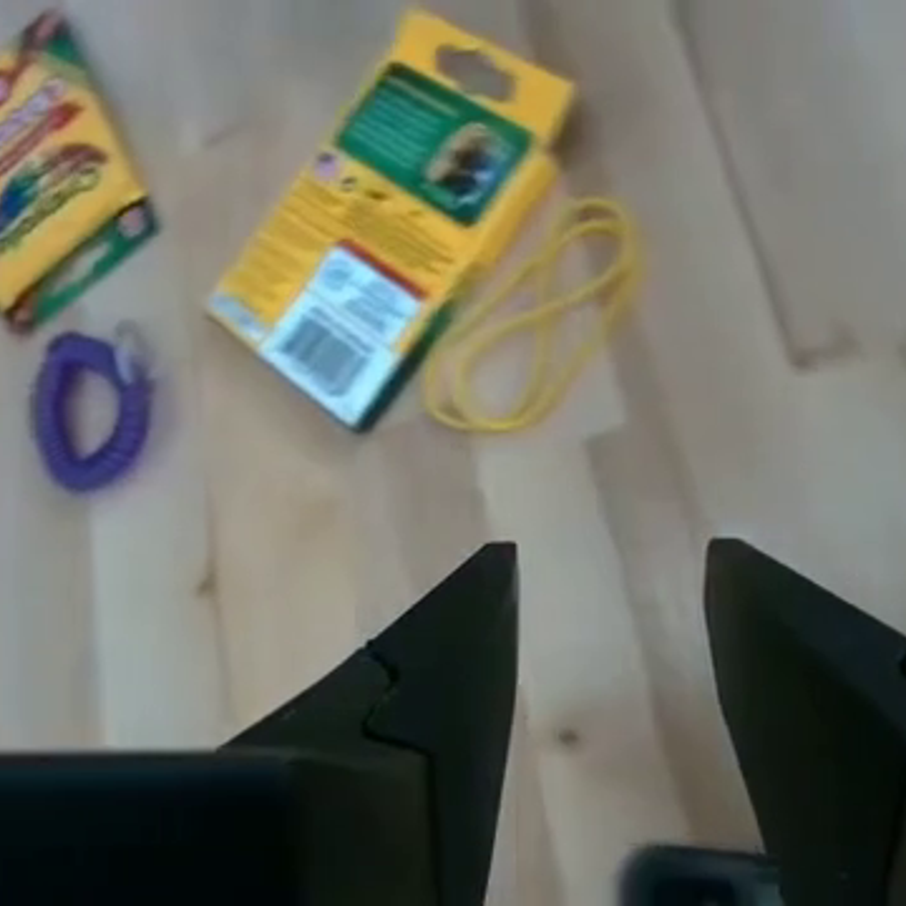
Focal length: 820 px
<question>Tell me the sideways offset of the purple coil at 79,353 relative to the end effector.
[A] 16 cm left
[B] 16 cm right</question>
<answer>A</answer>
